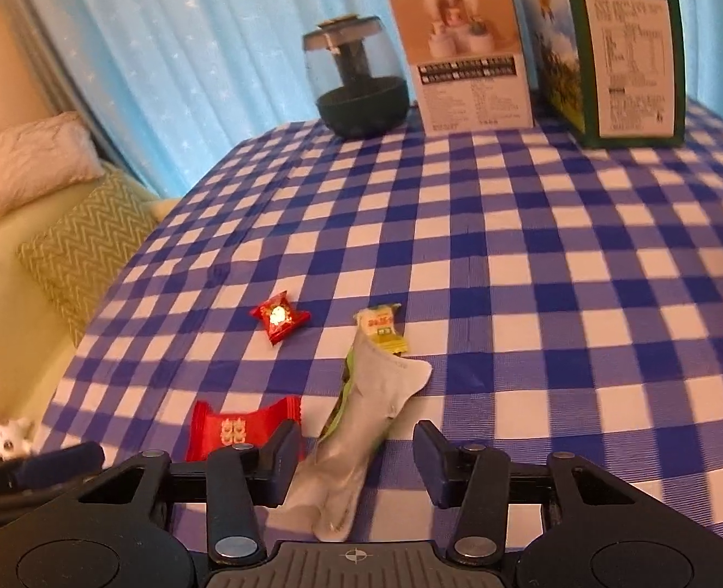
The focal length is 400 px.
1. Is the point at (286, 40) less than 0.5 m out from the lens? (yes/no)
no
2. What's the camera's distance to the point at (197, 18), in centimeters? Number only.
74.5
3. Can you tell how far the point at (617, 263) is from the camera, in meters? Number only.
0.241
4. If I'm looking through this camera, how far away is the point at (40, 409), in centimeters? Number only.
85.1
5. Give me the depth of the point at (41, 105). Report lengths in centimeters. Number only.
108.2
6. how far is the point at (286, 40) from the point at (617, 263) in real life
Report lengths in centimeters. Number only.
81.1
